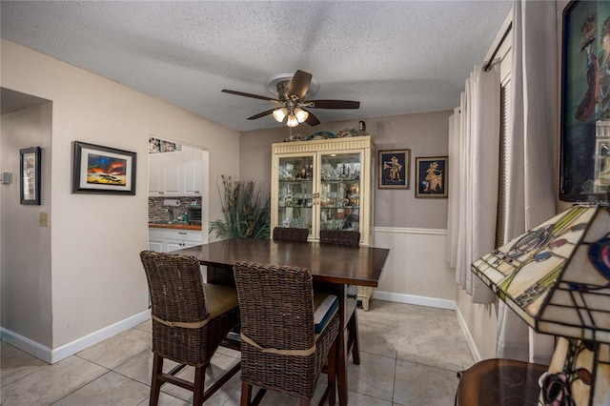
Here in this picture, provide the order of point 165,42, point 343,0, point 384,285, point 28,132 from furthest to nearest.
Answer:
1. point 384,285
2. point 28,132
3. point 165,42
4. point 343,0

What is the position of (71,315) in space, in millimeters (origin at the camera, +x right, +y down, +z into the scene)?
(-1973, 956, 2201)

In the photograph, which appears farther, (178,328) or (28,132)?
(28,132)

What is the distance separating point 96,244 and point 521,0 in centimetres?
332

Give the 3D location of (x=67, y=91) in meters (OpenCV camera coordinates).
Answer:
(-1.95, -0.92, 2.13)

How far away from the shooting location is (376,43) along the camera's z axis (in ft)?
5.99

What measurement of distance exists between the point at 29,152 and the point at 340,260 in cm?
269

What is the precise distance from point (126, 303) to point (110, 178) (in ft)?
4.13

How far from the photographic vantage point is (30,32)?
1.74 m

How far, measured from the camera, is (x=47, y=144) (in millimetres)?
2082

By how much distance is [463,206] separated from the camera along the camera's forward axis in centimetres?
218

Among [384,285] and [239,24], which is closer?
[239,24]

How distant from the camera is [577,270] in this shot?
433 mm

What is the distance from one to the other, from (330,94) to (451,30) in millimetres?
1218

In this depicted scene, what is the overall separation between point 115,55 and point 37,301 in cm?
210

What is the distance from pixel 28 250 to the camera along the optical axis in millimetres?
2211

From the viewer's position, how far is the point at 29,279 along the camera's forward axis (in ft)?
7.23

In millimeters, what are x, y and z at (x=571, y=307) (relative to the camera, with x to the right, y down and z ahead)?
(426, 167, 415)

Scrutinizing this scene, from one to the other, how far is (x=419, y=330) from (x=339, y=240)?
1294 millimetres

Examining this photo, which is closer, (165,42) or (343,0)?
(343,0)

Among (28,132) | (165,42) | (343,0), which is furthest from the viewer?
(28,132)

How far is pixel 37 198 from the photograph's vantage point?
212cm

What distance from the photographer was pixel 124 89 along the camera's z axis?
8.32ft
